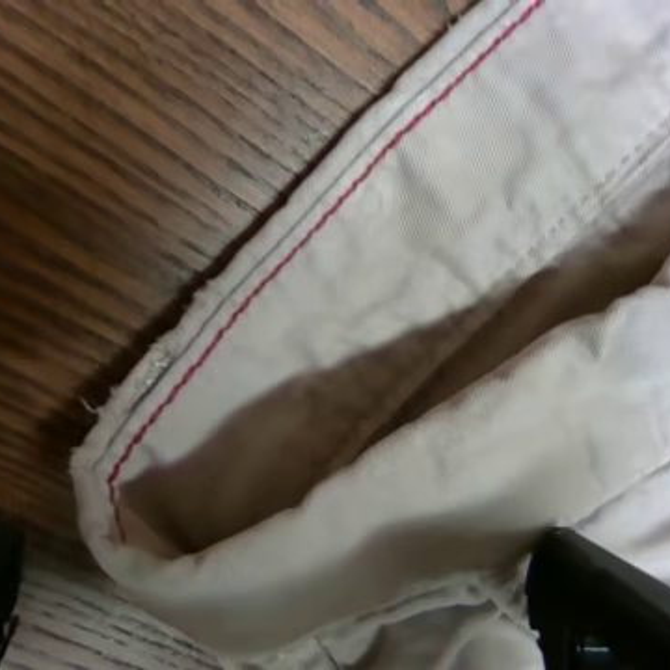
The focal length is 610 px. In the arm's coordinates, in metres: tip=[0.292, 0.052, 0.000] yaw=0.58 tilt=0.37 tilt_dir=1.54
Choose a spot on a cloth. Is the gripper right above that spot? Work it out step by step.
Cloth: at (618, 345)
Spot straight below the gripper: (273, 550)
Offset right in the picture ≈ 0.054 m
Offset up in the picture ≈ 0.033 m
Picture right, in the arm's axes = (cos(yaw), sin(yaw)) = (cos(0.58), sin(0.58)) = (0.836, 0.548)
Picture up, in the arm's axes = (-sin(yaw), cos(yaw)) = (-0.548, 0.836)
Move = offset right · picture right + offset up · picture up = 0.054 · (0.836, 0.548) + 0.033 · (-0.548, 0.836) = (0.027, 0.057) m
New position = tip + move = (0.292, 0.052) + (0.027, 0.057) = (0.319, 0.109) m
Distance to move = √(0.027² + 0.057²) = 0.063 m
Lined up (within 0.02 m)? 0.063 ≥ 0.02, so no
